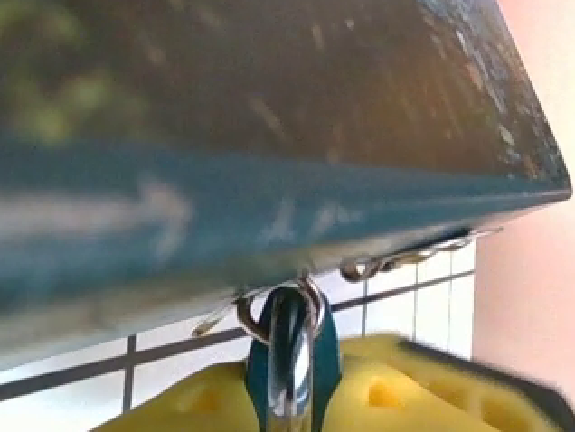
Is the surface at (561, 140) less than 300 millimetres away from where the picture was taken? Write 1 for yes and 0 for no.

0

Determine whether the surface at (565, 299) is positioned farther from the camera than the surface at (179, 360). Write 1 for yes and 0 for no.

1

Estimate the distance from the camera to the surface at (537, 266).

about 680 millimetres

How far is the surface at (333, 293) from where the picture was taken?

about 349 millimetres

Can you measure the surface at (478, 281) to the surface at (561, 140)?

about 156 millimetres

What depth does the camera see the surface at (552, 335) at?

about 673 millimetres

